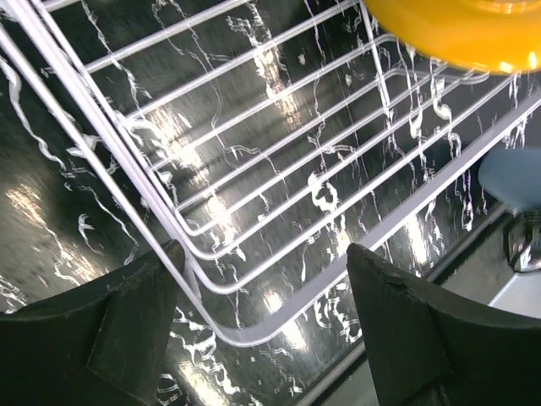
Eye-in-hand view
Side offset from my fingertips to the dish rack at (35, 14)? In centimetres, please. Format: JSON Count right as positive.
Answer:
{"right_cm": -12.0}
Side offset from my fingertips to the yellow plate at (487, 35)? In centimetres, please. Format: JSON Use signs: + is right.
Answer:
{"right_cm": 12.6}
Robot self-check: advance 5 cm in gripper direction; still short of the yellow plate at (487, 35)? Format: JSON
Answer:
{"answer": true}
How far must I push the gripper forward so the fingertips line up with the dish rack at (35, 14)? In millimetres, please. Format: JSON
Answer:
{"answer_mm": 100}
